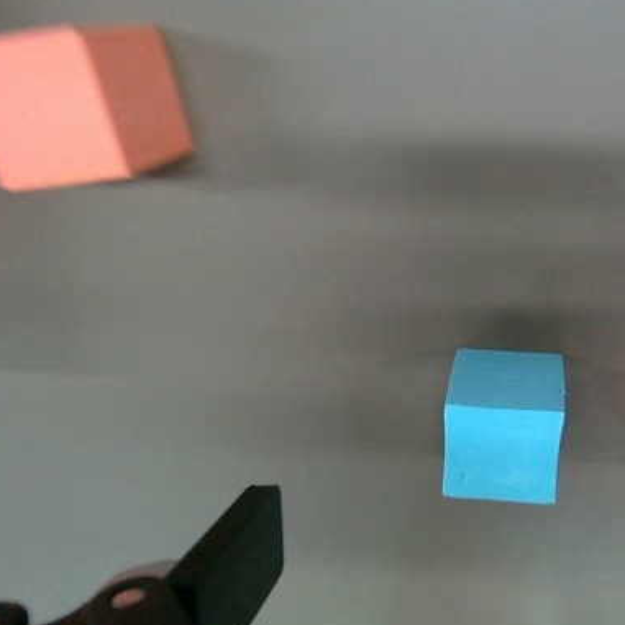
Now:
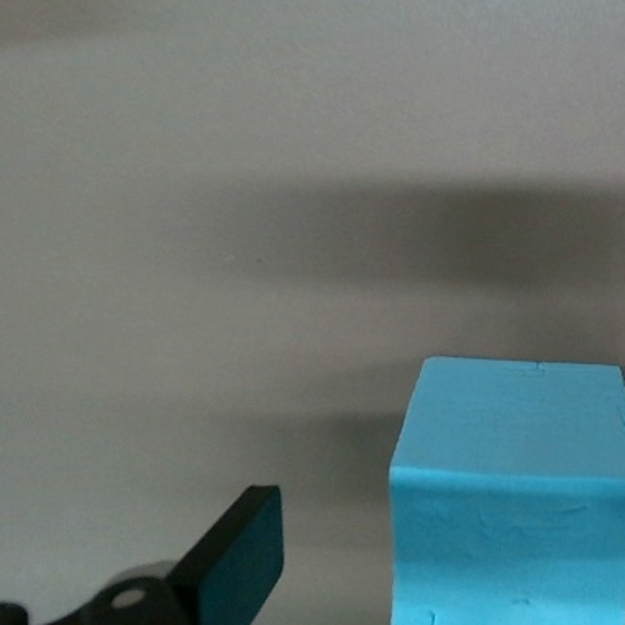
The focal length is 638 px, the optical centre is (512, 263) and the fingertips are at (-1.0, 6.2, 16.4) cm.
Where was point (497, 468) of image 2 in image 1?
[495, 405]
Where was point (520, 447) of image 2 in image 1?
[506, 395]
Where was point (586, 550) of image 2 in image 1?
[537, 445]
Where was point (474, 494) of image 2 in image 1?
[484, 418]
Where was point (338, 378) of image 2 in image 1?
[410, 358]
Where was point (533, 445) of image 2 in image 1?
[513, 395]
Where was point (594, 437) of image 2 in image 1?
[543, 392]
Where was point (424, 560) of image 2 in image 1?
[459, 448]
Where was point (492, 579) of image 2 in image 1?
[492, 459]
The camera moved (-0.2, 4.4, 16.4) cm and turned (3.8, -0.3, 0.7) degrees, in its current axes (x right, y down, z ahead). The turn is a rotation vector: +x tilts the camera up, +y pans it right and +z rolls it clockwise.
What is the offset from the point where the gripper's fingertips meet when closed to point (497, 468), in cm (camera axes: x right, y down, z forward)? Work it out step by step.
Same point in image 1: (495, 405)
Lens distortion: small
Without the rotation = (495, 405) rotated by (-3.8, 0.3, -0.7) degrees = (500, 450)
Disparity in y = 450 - 468 = -18 px
Pixels from centre = 450 - 263 = 187 px
Depth = (focal length * move down - pixels from centre * move ahead) / disparity = (638 * 4.4 - 187 * 16.4) / (-18) = (2807.2 - 3066.8) / (-18) = -259.6 / (-18) = 14.4 cm
Right of the camera = (x - centre x) * depth / focal length = (497 - 512) * 14.4 / 638 = -0.3 cm
Down from the camera = (y - centre y) * depth / focal length = (468 - 263) * 14.4 / 638 = 4.6 cm
Offset = (right, down, depth) - fingertips = (-0.3, 4.6, 14.4) - (-1.0, 6.2, 16.4) = (0.7, -1.6, -2.0) cm
Is that point where the fingertips would close? maybe
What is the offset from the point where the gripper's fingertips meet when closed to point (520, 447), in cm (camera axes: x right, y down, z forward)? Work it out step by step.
Same point in image 1: (506, 395)
Lens distortion: small
Without the rotation = (506, 395) rotated by (-3.8, 0.3, -0.7) degrees = (511, 440)
Disparity in x = 511 - 520 = -9 px, too small to triangulate
Estimated depth ~ 15.9 cm
Right of the camera = (x - centre x) * depth / focal length = (520 - 512) * 15.9 / 638 = 0.2 cm
Down from the camera = (y - centre y) * depth / focal length = (447 - 263) * 15.9 / 638 = 4.6 cm
Offset = (right, down, depth) - fingertips = (0.2, 4.6, 15.9) - (-1.0, 6.2, 16.4) = (1.2, -1.6, -0.5) cm
Is that point where the fingertips would close? maybe
